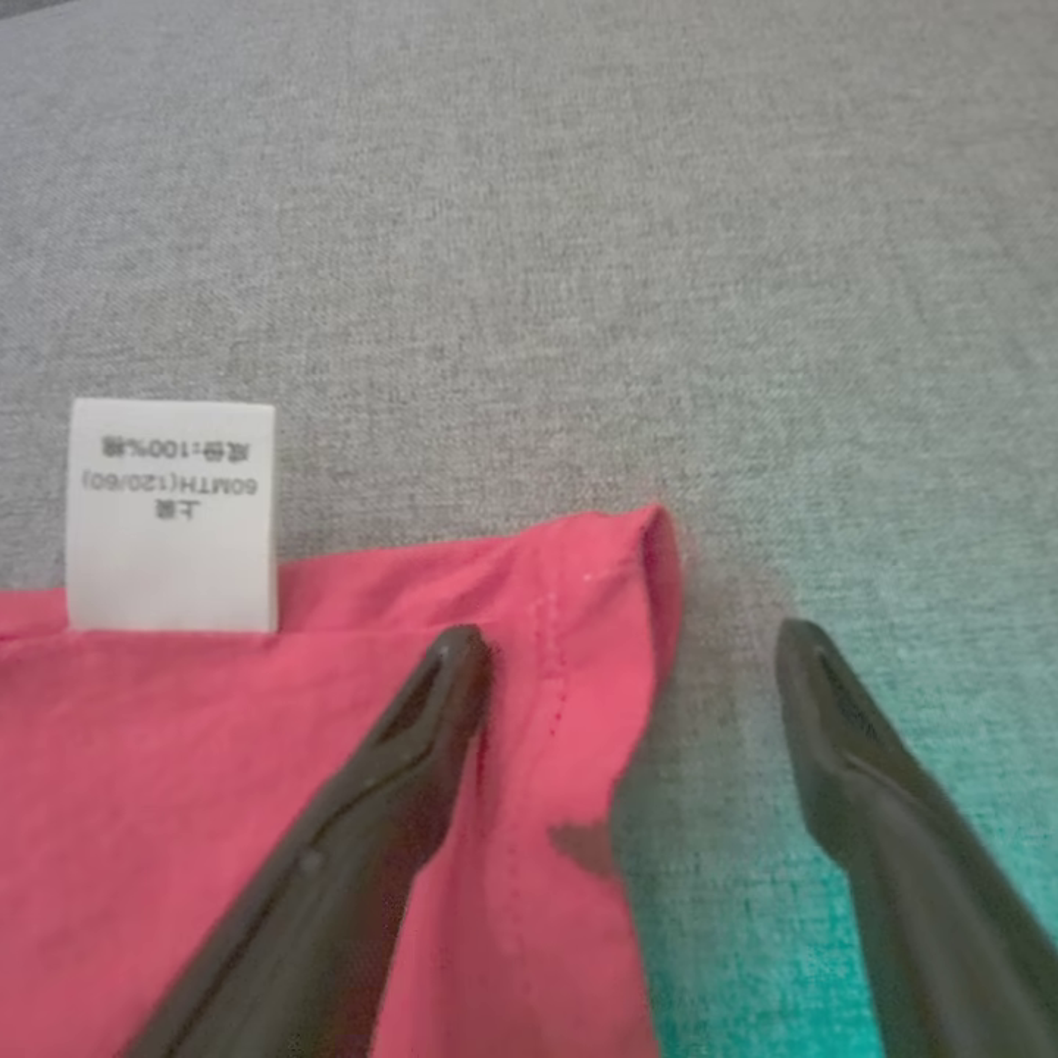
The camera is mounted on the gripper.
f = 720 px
[request] How wide does the hand have to open to take the white label? (in centimeters)
[reply] 2.7 centimetres
[request] please estimate depth for the white label
(in centimeters)
[reply] 9.7 centimetres
